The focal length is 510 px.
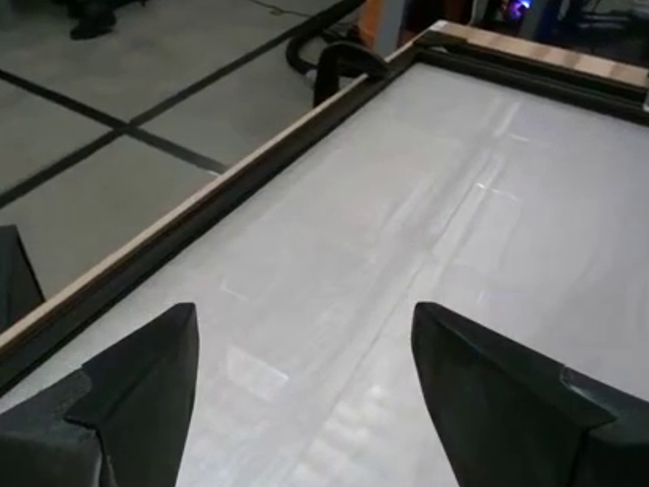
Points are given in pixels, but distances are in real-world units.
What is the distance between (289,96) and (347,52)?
5.915ft

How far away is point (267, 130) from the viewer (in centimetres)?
216.8

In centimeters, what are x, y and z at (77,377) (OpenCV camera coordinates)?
(-3.5, 1.9, 6.9)

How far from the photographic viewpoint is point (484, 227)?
0.49 m

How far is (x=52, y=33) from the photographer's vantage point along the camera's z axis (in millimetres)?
2730

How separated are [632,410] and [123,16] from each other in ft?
11.57

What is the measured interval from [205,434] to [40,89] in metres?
2.47

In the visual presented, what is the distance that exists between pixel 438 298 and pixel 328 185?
16.4 centimetres

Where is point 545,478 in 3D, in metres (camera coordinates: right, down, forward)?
(0.028, 0.030, 0.069)

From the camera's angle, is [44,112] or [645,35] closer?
[44,112]

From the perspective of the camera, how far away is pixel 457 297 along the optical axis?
0.42 meters

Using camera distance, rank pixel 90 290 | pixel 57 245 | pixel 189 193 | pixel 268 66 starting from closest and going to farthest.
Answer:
pixel 90 290 → pixel 57 245 → pixel 189 193 → pixel 268 66

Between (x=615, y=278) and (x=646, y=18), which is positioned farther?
(x=646, y=18)

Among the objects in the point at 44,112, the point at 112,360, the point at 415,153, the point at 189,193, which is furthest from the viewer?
the point at 44,112

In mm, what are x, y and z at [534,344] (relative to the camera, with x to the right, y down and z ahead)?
(151, 73, 393)

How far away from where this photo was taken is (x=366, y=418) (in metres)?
0.33

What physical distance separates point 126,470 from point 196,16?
3449 millimetres

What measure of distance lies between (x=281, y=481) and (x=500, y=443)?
9.83 inches

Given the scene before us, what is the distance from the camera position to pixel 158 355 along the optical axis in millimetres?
77

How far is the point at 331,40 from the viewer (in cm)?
298.4

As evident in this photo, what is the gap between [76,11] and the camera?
2.92 meters

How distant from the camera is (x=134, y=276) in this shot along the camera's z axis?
0.39 meters

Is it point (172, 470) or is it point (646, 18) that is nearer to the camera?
point (172, 470)
